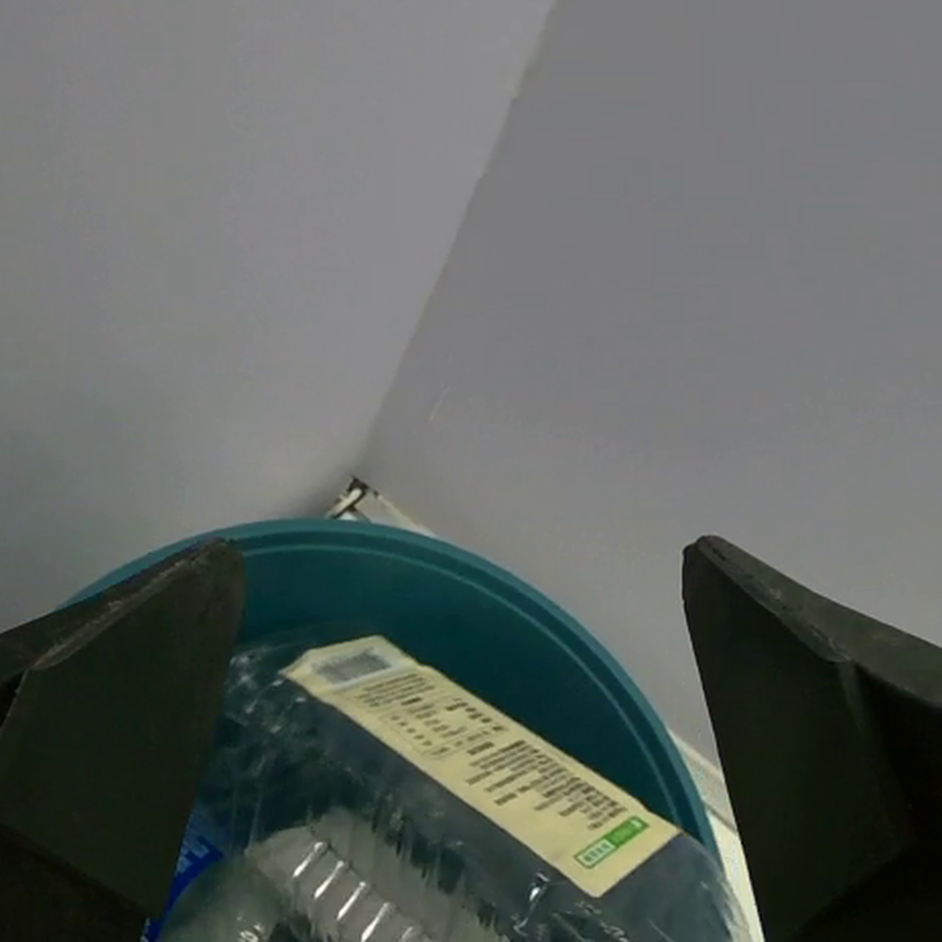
the bin seen at (510, 648) approach depth from the fingertips = 7 centimetres
the bin seen at (510, 648) left-right relation to gripper = Right
